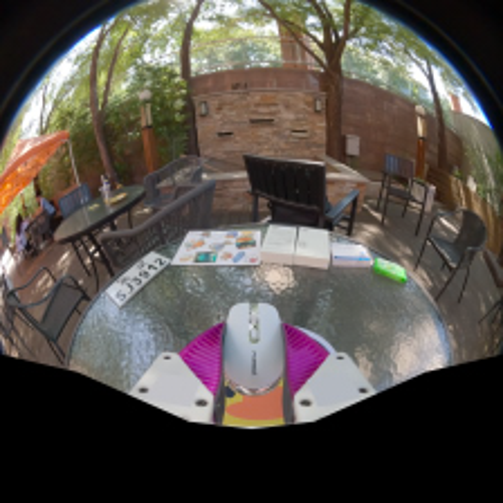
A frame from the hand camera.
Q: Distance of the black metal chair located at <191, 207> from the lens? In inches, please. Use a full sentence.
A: In camera coordinates, the black metal chair located at <191, 207> has a depth of 28.3in.
